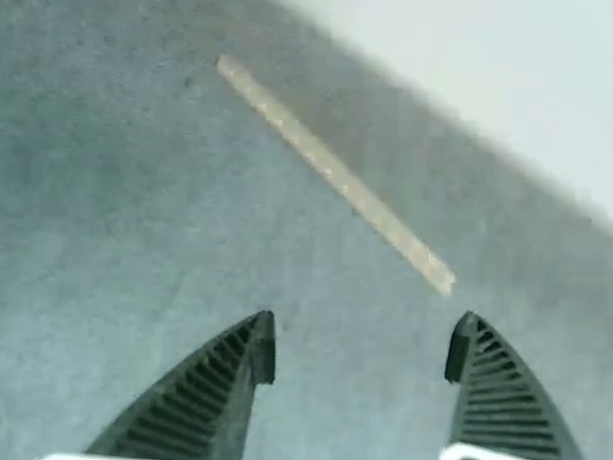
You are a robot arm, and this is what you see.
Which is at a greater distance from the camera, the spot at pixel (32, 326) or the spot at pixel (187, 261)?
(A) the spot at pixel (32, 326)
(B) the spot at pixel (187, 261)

(B)

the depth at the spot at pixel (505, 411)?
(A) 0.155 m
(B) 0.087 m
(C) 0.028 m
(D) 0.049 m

(B)

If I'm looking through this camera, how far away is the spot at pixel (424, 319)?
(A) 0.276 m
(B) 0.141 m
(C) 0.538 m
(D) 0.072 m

(A)

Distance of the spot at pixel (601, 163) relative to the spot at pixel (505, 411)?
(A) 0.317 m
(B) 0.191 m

(A)

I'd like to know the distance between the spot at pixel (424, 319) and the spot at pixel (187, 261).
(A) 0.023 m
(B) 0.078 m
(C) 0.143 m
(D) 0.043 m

(C)

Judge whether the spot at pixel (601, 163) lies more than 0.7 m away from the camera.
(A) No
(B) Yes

(A)

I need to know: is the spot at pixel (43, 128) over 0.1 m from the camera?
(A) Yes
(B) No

(A)

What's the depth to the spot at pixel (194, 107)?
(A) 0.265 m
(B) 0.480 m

(A)

